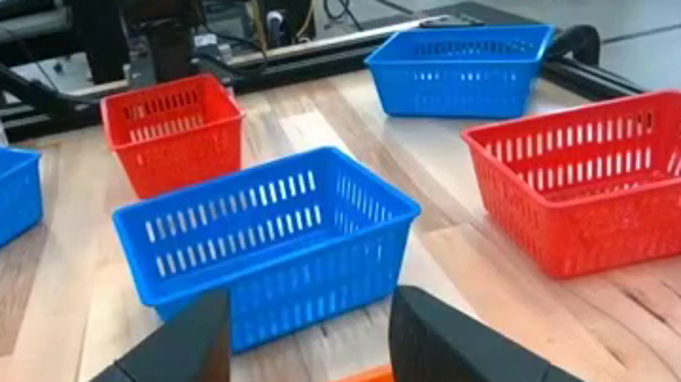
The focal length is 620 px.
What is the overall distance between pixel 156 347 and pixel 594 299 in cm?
32.6

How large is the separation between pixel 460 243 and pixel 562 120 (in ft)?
0.379

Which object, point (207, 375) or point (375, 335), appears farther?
point (375, 335)

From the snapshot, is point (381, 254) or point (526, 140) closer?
point (381, 254)

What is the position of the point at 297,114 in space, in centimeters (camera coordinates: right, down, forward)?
(-4.5, -7.7, 62.9)

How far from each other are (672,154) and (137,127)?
0.442m

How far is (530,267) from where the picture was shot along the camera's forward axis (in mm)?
386

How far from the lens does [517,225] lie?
388mm

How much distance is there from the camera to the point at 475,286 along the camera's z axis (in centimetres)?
37.2

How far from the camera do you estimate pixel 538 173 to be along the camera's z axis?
450 mm

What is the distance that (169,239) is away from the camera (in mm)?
391

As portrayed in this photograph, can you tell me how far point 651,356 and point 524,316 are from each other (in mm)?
60

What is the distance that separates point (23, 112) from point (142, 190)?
0.279 m

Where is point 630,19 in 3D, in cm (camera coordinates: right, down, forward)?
(125.2, -74.6, 291.1)

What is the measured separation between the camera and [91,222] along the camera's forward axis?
0.462m

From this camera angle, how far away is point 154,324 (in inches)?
13.80

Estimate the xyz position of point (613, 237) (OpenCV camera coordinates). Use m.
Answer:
(0.148, 0.026, 0.361)

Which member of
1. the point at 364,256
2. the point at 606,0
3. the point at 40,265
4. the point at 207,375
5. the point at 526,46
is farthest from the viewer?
the point at 606,0

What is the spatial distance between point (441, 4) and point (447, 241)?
9.694 feet

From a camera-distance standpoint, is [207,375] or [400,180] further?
[400,180]

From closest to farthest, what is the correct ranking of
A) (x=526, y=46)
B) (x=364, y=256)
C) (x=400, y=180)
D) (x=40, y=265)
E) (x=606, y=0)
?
(x=364, y=256)
(x=40, y=265)
(x=400, y=180)
(x=526, y=46)
(x=606, y=0)

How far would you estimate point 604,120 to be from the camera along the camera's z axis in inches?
17.82

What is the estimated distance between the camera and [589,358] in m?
0.320
